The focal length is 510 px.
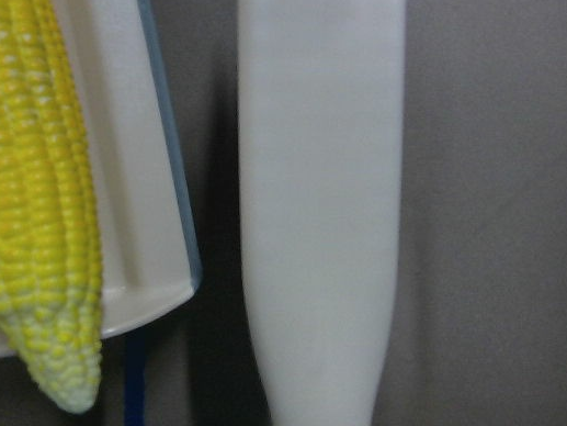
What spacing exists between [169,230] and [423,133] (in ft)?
0.401

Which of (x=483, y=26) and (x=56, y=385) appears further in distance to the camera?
(x=483, y=26)

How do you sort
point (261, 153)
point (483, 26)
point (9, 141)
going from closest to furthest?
point (261, 153) → point (9, 141) → point (483, 26)

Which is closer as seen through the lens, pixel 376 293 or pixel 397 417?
pixel 376 293

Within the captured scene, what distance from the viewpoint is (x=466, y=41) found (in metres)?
0.229

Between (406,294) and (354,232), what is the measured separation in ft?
0.416

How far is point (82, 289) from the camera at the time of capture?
0.155 m

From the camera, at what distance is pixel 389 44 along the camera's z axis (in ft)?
0.388

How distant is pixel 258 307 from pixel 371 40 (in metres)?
0.069

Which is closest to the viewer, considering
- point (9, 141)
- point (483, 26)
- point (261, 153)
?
point (261, 153)

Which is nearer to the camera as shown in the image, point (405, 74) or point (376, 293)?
point (376, 293)

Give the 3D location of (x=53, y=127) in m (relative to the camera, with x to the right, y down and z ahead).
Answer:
(-0.069, -0.026, 0.150)

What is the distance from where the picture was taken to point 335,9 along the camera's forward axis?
0.115 meters

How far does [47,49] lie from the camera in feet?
0.494

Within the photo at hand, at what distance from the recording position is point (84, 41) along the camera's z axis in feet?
0.600

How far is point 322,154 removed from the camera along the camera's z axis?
119 mm

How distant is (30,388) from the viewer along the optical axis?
246 mm

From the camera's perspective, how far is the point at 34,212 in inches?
5.77

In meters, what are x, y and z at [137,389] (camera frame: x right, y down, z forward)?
(-0.070, 0.085, 0.245)

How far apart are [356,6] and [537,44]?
152mm

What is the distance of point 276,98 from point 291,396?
7.2cm

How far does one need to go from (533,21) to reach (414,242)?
11.2 cm

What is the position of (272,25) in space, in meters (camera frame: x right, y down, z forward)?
(-0.003, -0.043, 0.115)
